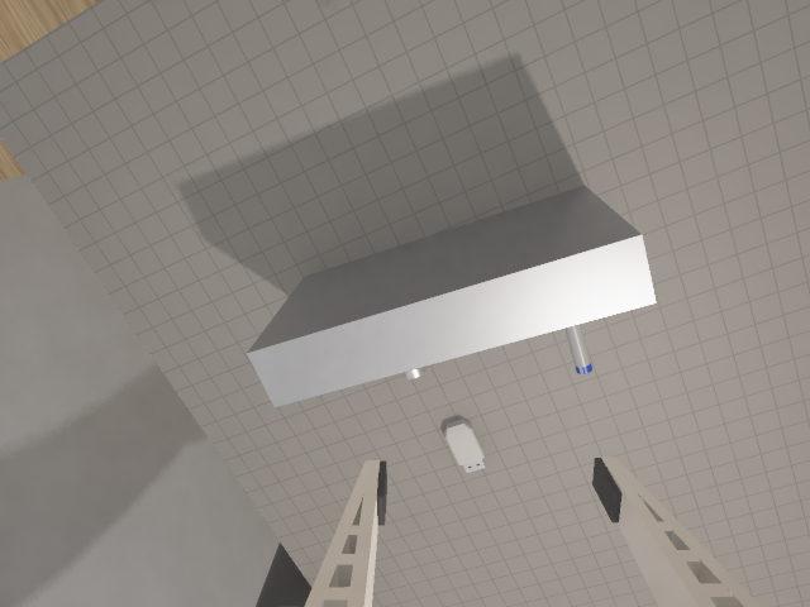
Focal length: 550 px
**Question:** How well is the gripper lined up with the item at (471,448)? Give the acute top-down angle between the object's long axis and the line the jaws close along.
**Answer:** 68°.

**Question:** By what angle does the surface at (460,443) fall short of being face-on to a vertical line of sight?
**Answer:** 0°.

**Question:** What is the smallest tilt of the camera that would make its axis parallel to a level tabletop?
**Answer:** 67°.

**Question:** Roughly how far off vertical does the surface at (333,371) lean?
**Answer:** 90°.

